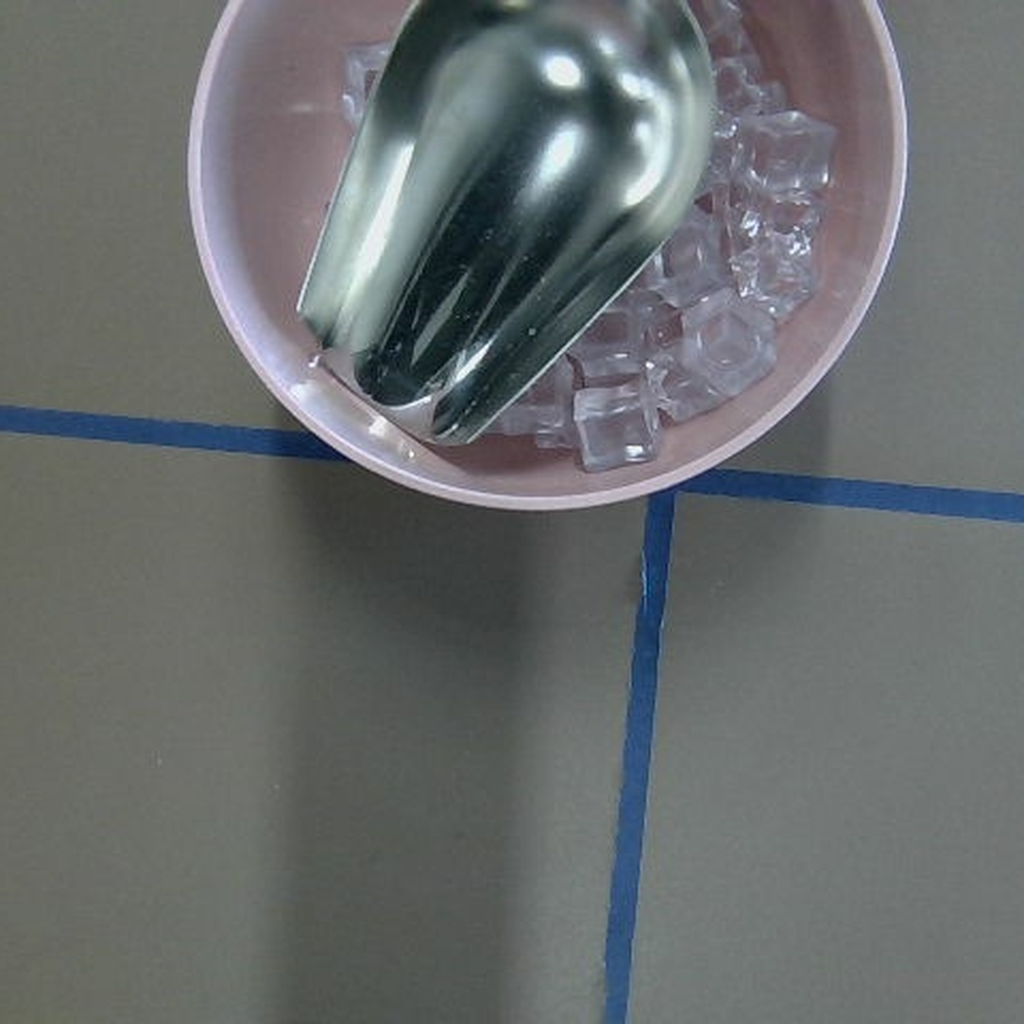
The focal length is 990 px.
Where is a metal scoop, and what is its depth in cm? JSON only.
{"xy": [506, 193], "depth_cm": 29.0}
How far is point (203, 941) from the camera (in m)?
0.369
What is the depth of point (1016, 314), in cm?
35.6
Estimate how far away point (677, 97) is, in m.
0.273
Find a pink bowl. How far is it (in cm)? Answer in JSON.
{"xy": [263, 280], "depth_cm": 30.3}
